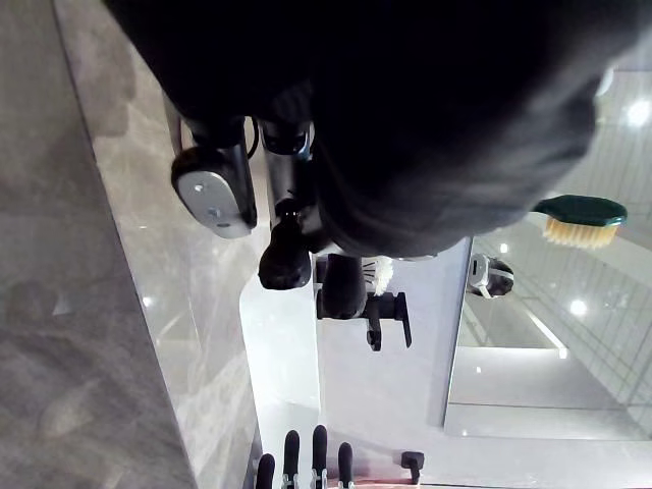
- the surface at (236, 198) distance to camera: 92 mm.
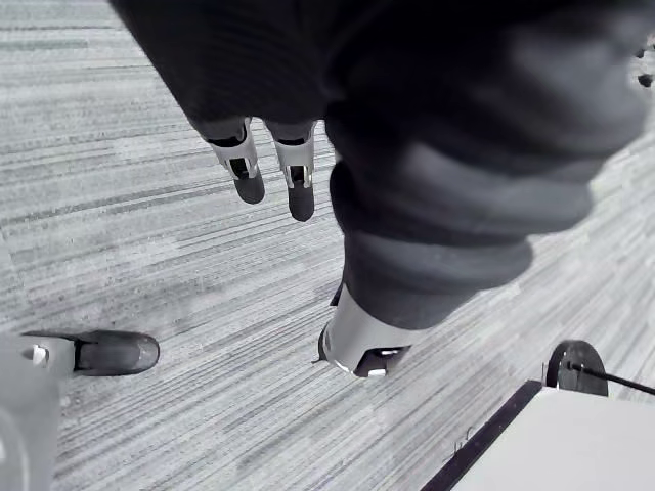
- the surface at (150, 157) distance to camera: 542 mm.
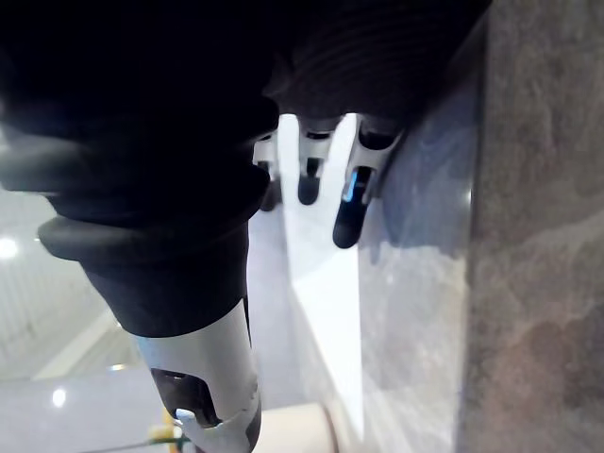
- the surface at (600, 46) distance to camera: 69 mm.
